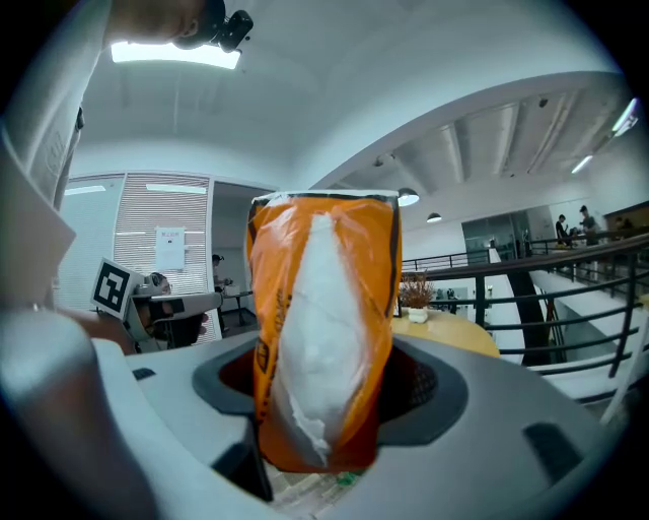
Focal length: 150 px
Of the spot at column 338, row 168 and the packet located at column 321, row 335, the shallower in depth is the packet located at column 321, row 335.
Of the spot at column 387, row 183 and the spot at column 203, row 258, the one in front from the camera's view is the spot at column 203, row 258.
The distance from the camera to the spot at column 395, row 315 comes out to 2.7 feet.
